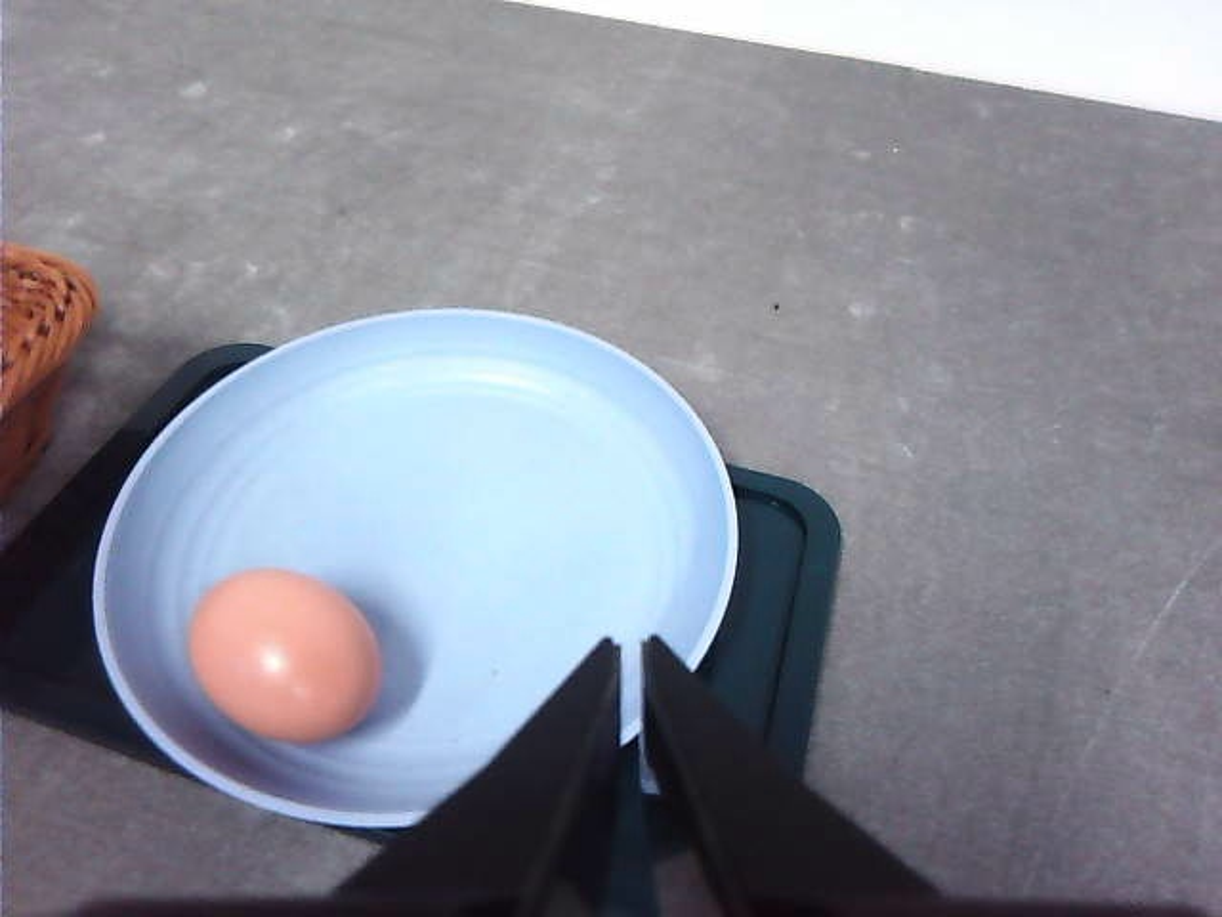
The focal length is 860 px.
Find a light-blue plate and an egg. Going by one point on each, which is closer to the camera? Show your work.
Light-blue plate: pixel (516, 497), depth ~ 31.4 cm
Egg: pixel (287, 658), depth ~ 23.2 cm
Comparison: 23.2 < 31.4
Closer: egg
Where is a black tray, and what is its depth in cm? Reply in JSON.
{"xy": [760, 663], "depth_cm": 28.0}
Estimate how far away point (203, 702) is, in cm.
24.8
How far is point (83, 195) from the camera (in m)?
0.44
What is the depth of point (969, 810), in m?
0.26
